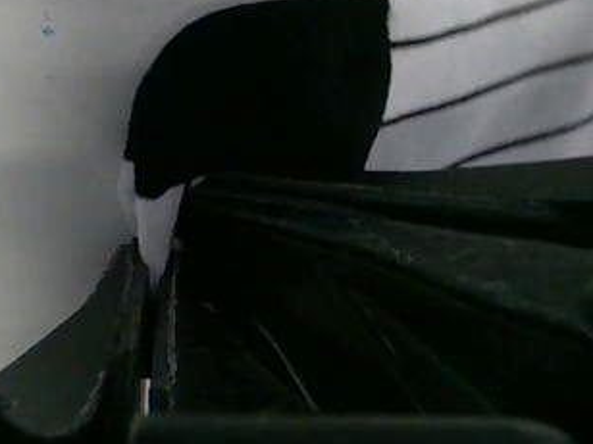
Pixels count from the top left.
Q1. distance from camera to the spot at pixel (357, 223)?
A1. Approx. 4.8 in.

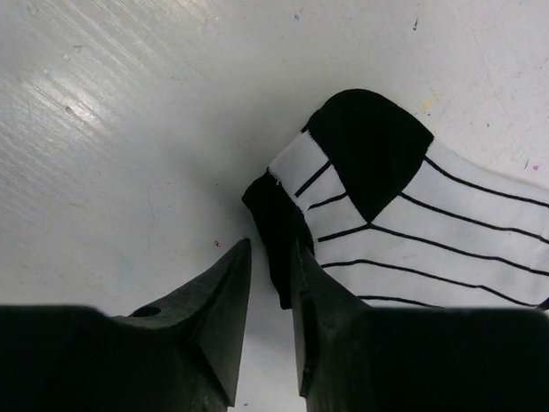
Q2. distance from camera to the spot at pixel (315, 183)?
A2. Approx. 5.7 in.

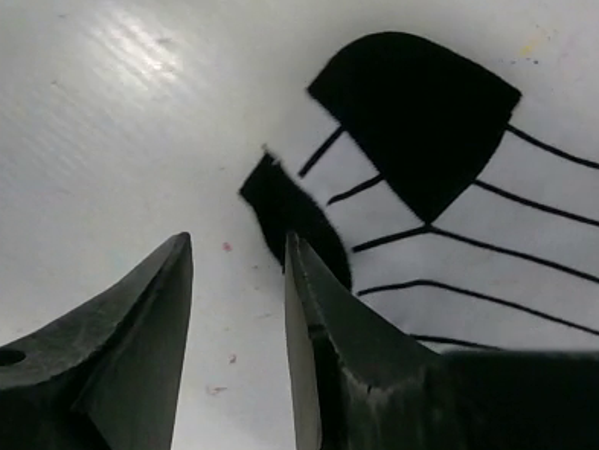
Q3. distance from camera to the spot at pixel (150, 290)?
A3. Approx. 4.1 in.

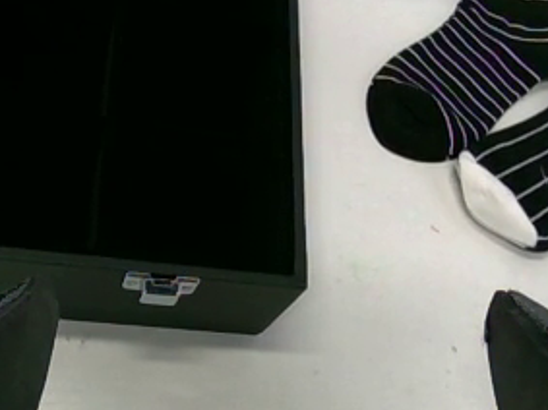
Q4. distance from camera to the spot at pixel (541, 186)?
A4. Approx. 19.4 in.

